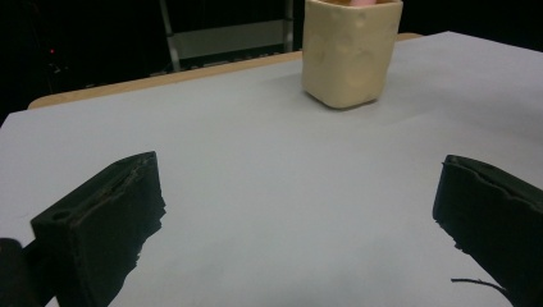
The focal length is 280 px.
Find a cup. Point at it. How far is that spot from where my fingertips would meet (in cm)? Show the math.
Where the fingertips would meet: pixel (295, 172), depth ~ 11.4 cm
Cup: pixel (351, 54), depth ~ 28.4 cm
Ahead = object depth - fingertip depth = 28.4 - 11.4 = 17.0 cm
Right of the fingertips ~ 7.2 cm
Down from the fingertips ~ -11.0 cm
Straight-line distance = sqrt(ahead**2 + right**2 + down**2) = sqrt(17.0**2 + 7.2**2 + (-11.0)**2) = 21.5 cm
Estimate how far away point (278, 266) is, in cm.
17.2
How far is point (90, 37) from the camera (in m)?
1.469
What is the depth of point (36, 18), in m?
1.359
